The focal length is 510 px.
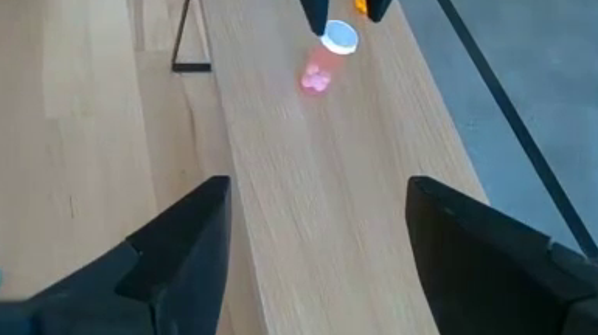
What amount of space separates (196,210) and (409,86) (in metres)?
0.372

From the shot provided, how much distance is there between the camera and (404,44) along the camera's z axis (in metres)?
0.459

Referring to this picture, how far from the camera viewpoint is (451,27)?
2157 mm

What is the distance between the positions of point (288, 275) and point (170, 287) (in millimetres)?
257

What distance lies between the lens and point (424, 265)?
0.098 meters

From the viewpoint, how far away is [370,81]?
424 mm

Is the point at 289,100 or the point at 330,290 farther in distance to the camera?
the point at 289,100

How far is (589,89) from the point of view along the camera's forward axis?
224.3 centimetres

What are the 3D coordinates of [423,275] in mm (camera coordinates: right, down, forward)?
(24, 20, 99)

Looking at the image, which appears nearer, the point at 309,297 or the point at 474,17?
the point at 309,297

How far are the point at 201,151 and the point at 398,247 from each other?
9.42 inches

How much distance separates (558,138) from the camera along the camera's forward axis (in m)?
2.009

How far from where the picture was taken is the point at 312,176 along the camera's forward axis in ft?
1.183

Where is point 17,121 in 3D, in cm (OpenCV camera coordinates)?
(-27.0, -4.3, 45.8)

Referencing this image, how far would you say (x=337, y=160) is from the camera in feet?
1.228

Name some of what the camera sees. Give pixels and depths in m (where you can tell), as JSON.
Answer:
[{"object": "shelf", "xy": [300, 234], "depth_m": 0.336}, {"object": "orange bottle", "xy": [362, 3]}, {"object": "pink medicine bottle", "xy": [317, 75], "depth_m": 0.386}]

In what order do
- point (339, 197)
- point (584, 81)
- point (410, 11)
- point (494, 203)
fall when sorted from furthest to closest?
point (584, 81), point (410, 11), point (494, 203), point (339, 197)

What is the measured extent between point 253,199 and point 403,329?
125 mm
